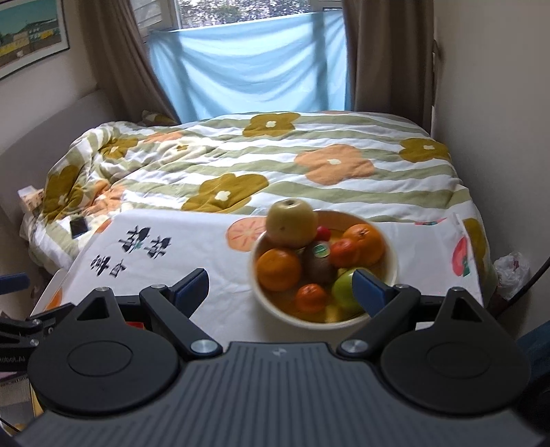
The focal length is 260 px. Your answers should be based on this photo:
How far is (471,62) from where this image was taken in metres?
0.702

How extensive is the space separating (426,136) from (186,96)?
152.9 cm

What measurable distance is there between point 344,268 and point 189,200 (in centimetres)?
70.0

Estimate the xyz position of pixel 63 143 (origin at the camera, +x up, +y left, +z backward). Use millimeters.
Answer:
(407, 1263, -1066)

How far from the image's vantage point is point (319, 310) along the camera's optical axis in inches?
11.42

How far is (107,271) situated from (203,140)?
0.940 metres

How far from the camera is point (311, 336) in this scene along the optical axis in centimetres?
28.2

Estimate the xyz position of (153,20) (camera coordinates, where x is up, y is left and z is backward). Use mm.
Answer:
(1318, 858, -1227)

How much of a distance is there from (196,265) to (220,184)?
545 mm

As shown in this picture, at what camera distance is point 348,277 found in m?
0.280

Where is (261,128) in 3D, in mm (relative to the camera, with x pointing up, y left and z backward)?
(412, 85, -1213)

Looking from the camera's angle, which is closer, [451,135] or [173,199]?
[173,199]

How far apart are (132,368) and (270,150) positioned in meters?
1.028

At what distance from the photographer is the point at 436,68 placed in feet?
3.356

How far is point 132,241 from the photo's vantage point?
445 mm

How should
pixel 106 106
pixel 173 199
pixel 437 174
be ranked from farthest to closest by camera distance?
1. pixel 106 106
2. pixel 173 199
3. pixel 437 174

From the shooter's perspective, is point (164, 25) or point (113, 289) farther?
point (164, 25)

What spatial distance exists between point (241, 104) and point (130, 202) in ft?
3.378

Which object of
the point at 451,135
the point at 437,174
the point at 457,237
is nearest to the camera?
the point at 457,237

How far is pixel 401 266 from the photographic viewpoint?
341mm

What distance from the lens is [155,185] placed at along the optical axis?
0.975 m

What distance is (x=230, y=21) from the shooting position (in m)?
1.255

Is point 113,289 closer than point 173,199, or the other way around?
point 113,289
